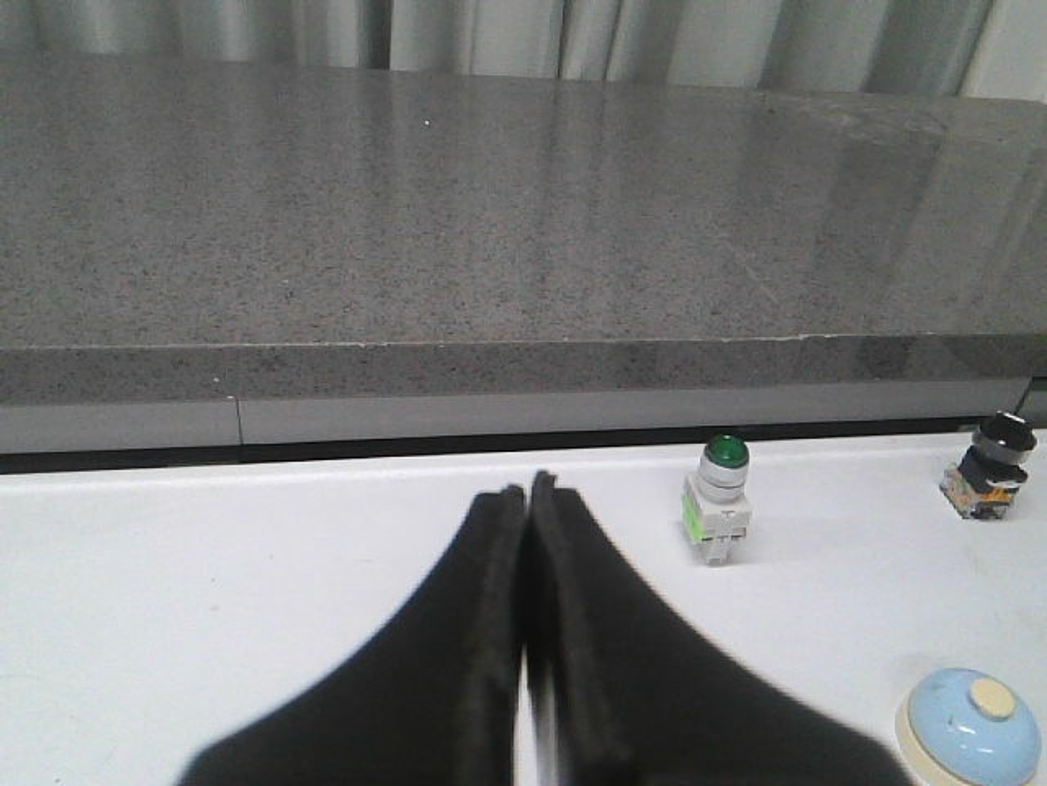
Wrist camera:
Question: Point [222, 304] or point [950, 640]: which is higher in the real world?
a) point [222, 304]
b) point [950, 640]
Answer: a) point [222, 304]

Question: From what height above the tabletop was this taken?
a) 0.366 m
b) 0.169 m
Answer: a) 0.366 m

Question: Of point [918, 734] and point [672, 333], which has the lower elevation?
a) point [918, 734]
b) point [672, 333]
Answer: a) point [918, 734]

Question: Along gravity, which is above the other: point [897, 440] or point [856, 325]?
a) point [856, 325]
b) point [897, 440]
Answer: a) point [856, 325]

